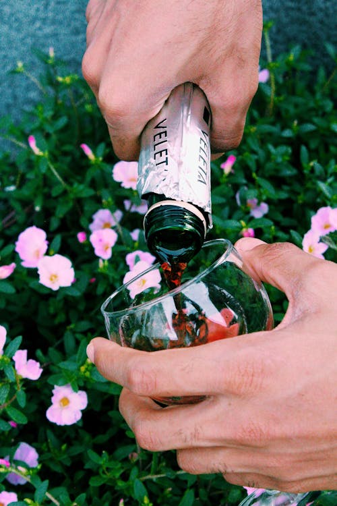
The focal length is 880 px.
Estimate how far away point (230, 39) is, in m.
0.51
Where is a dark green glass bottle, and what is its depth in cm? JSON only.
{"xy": [176, 176], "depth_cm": 45.0}
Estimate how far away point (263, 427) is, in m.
0.39
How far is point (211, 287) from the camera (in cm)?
39.8
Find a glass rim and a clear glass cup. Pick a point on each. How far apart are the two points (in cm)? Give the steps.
Glass rim: at (172, 291), depth: about 39.0 cm
Clear glass cup: at (189, 306), depth: about 39.6 cm
Difference in the image plane: about 1.1 cm
Depth difference = 39.6 - 39.0 = 0.6 cm
Total distance = sqrt(difference in the image plane^2 + depth difference^2) = sqrt(1.1^2 + 0.6^2) = 1.3 cm
